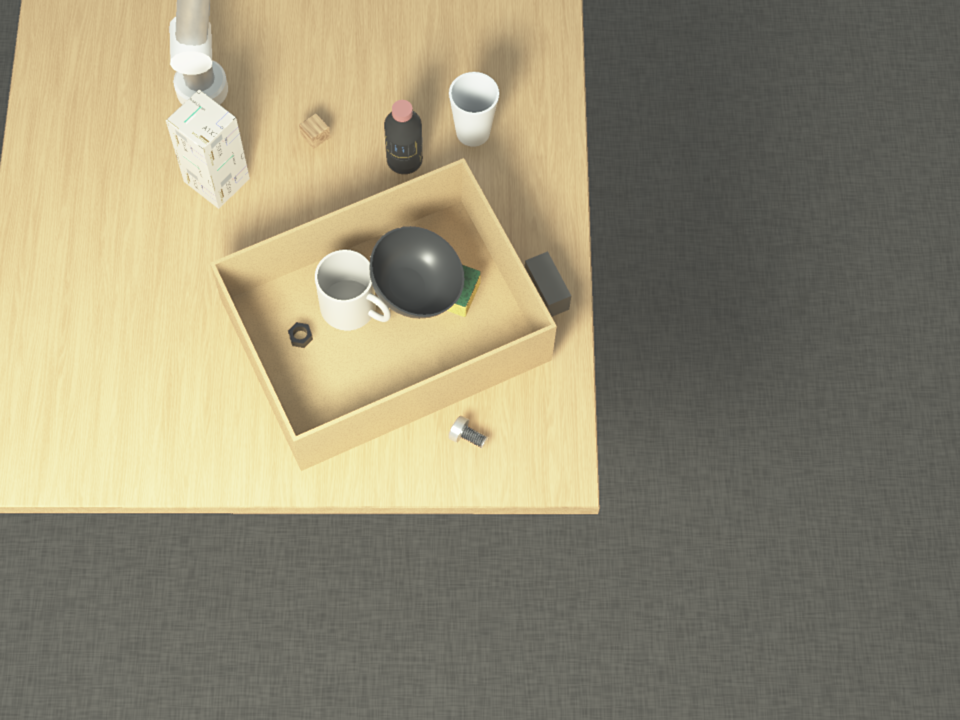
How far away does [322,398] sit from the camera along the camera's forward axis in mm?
2390

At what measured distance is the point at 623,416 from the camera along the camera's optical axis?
3.377 metres

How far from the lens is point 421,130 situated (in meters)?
2.470

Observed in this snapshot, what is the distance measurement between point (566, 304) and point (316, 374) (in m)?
0.381

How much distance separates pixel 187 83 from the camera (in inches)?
100.26

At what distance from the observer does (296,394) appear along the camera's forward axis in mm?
2392

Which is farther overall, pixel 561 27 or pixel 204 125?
pixel 561 27

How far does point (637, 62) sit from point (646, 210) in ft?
1.241

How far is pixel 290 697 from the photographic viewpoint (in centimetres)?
313.7

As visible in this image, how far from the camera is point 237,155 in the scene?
245.3cm

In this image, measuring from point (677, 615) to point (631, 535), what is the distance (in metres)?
0.182

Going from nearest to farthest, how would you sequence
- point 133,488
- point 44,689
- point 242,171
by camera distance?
1. point 133,488
2. point 242,171
3. point 44,689

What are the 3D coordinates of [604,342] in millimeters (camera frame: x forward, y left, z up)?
(3442, -260, 36)

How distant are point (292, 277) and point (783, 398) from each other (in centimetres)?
131.4

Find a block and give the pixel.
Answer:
(548, 283)

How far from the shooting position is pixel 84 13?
8.701ft

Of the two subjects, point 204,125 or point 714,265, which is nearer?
point 204,125

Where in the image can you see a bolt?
(466, 433)

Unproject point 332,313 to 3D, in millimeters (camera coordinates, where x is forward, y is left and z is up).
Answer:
(2390, 214, 67)
